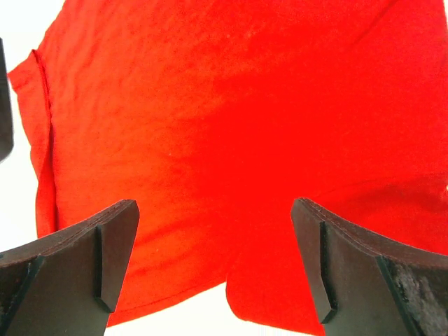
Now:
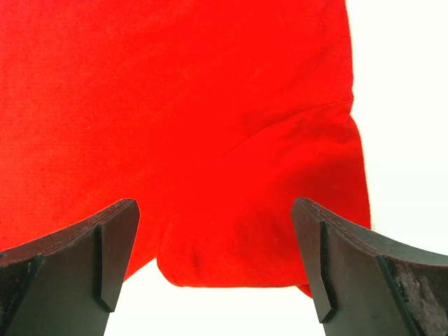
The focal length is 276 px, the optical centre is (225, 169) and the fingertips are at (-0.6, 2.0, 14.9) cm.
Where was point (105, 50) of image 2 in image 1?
[195, 87]
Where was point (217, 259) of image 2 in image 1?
[282, 299]
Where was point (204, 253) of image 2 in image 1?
[270, 292]
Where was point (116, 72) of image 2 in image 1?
[203, 109]
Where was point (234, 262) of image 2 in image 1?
[301, 305]
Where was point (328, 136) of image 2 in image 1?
[420, 205]
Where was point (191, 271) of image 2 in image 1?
[255, 307]
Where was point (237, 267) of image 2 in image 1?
[305, 311]
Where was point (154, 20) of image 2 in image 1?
[249, 68]
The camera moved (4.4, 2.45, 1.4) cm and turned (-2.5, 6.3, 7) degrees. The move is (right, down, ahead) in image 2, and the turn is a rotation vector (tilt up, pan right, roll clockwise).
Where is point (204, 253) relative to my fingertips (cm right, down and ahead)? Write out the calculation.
Same point in image 1: (270, 292)
Lens distortion: small
Corrected for the turn = (270, 292) rotated by (2.5, -6.3, -7) degrees = (252, 272)
Disparity in x = 252 - 204 = 48 px
Pixels from centre = 252 - 225 = 27 px
Depth = (focal length · move right - pixels from centre · move ahead) / disparity = (276 · 4.4 - 27 · 1.4) / 48 = (1214.4 - 37.8) / 48 = 1176.6 / 48 = 24.5 cm
Right of the camera = (x - centre x) · depth / focal length = (204 - 225) · 24.5 / 276 = -1.9 cm
Down from the camera = (y - centre y) · depth / focal length = (253 - 169) · 24.5 / 276 = 7.5 cm
From the fingertips = (right, down, depth) - fingertips = (-1.9, 7.5, 24.5) - (-0.6, 2.0, 14.9) = (-1.3, 5.5, 9.6) cm
Between the fingers? no
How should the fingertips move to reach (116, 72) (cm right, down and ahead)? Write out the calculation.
Same point in image 1: (203, 109)
Lens distortion: small
Corrected for the turn = (203, 109) rotated by (2.5, -6.3, -7) degrees = (164, 100)
Disparity in x = 164 - 116 = 48 px
Pixels from centre = 164 - 225 = -61 px
Depth = (focal length · move right - pixels from centre · move ahead) / disparity = (276 · 4.4 - (-61) · 1.4) / 48 = (1214.4 - (-85.4)) / 48 = 1299.8 / 48 = 27.1 cm
Right of the camera ≈ -10.9 cm
Down from the camera ≈ -9.6 cm
From the fingertips = (right, down, depth) - fingertips = (-10.9, -9.6, 27.1) - (-0.6, 2.0, 14.9) = (-10.3, -11.6, 12.2) cm
Between the fingers? no
